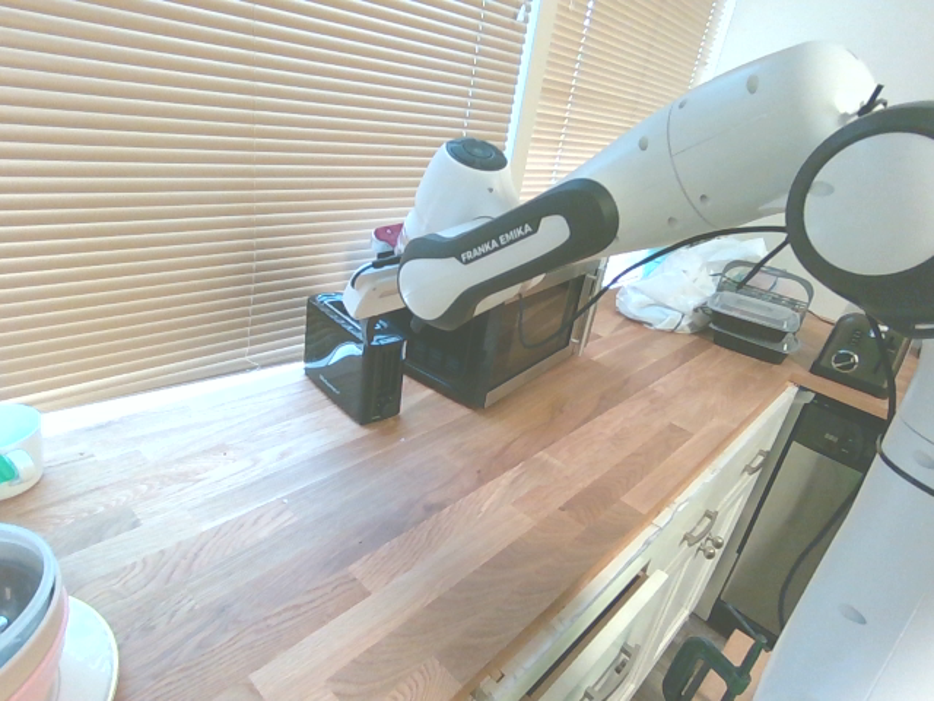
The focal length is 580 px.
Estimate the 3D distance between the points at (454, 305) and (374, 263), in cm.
17.5
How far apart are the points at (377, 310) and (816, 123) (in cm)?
52.6
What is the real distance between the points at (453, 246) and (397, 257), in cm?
18.8
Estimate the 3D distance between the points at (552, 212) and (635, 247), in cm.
7.4
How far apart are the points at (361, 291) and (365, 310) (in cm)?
3.7
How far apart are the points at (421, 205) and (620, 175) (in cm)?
26.8
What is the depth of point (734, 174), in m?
0.396
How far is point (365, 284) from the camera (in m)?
0.704
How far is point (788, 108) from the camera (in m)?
0.363
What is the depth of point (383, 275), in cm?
71.0
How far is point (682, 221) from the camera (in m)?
0.443
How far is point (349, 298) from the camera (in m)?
0.730
